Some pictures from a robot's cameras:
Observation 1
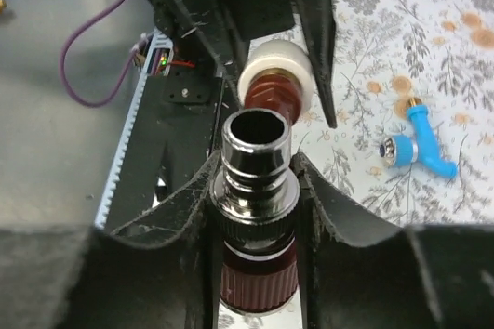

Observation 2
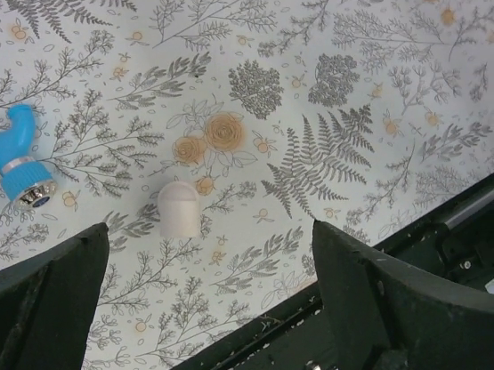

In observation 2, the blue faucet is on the left.
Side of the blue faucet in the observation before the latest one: right.
